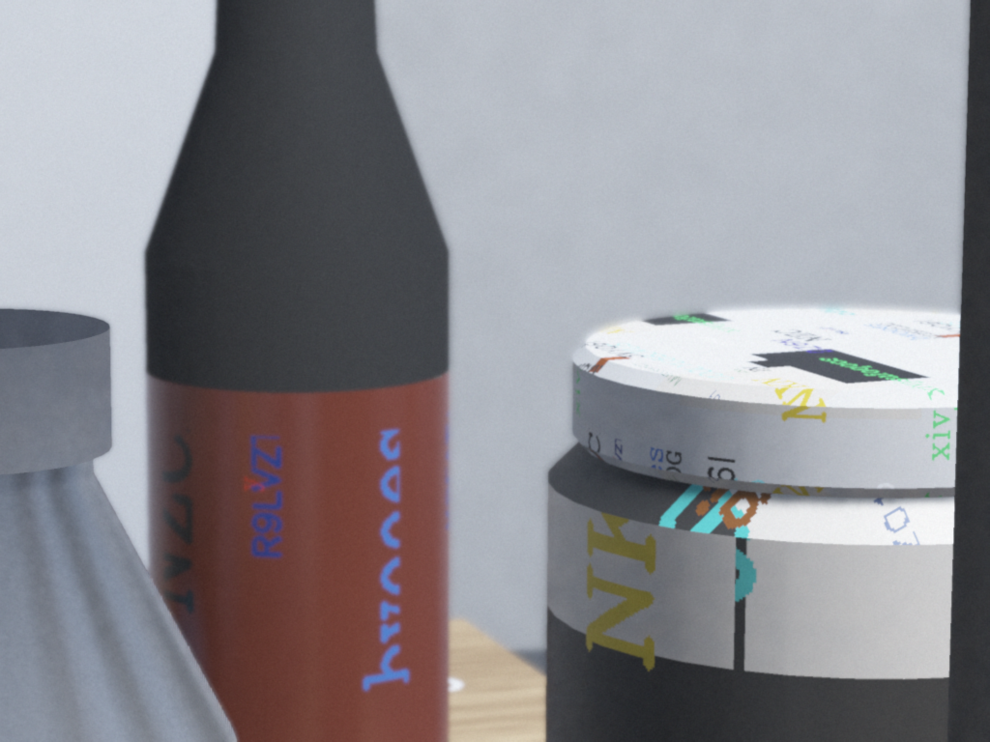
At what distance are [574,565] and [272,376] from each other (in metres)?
0.147

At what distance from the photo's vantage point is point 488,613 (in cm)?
330.1

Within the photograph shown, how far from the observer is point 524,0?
10.487 ft

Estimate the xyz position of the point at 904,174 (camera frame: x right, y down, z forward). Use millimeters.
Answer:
(442, -212, 3267)

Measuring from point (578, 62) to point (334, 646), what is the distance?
2665mm

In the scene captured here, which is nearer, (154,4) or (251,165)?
(251,165)

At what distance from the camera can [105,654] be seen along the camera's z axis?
1.025ft

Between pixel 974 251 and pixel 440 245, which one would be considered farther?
pixel 440 245

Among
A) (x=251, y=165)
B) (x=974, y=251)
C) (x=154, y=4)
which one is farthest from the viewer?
(x=154, y=4)

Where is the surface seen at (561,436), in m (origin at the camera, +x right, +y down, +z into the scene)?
(0.072, 0.071, 3.277)

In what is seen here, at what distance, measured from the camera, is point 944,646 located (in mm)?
409

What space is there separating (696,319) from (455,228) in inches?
108.70

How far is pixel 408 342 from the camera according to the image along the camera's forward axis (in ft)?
1.892

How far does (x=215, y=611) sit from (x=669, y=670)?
17.7 cm

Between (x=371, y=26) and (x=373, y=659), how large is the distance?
122 millimetres

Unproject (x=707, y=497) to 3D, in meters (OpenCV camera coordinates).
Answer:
(0.029, 0.017, 0.417)

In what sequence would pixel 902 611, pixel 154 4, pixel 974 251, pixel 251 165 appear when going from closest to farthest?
1. pixel 974 251
2. pixel 902 611
3. pixel 251 165
4. pixel 154 4

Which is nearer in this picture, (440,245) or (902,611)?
(902,611)

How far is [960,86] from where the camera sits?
3.258 metres

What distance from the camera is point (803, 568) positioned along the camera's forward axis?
1.339 feet

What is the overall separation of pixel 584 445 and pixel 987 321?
5.39 inches

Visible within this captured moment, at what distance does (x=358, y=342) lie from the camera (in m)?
0.570

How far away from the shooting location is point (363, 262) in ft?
1.864
